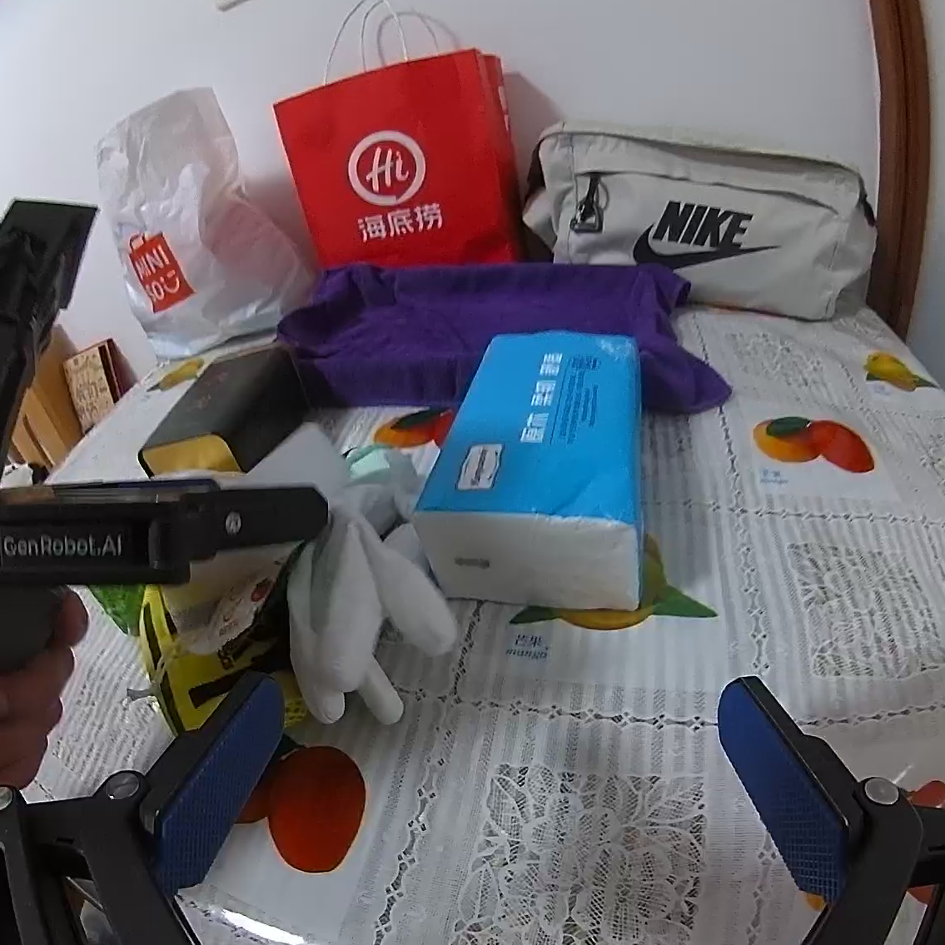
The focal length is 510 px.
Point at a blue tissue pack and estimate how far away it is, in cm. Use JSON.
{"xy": [530, 510], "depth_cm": 18.7}
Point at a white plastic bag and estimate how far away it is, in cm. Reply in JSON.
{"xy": [211, 274], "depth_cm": 44.5}
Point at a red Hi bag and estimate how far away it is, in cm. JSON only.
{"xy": [400, 157], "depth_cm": 41.5}
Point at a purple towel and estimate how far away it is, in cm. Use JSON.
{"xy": [377, 334], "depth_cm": 44.8}
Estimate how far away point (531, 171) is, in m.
0.476
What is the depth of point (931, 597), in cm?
18.8
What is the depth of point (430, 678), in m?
0.205
